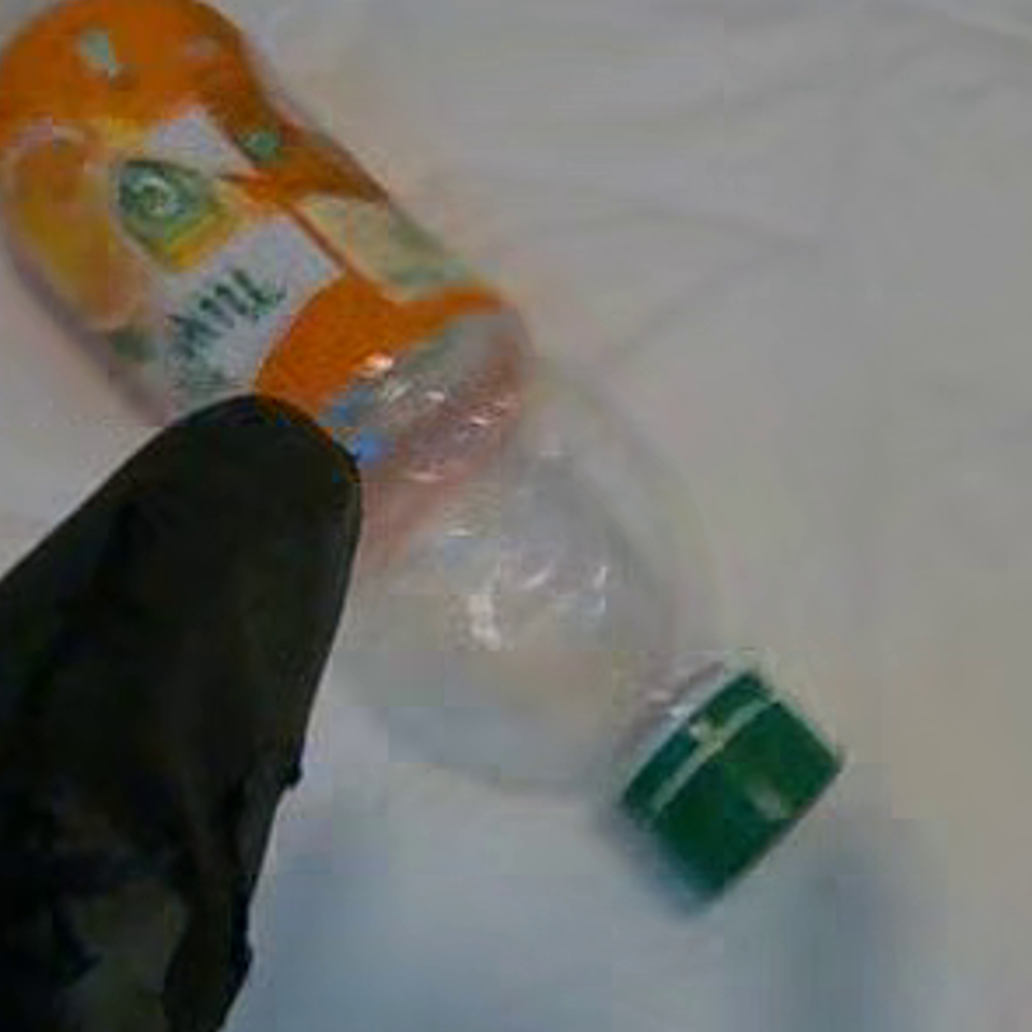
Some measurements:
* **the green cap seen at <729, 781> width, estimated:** 0.030 metres
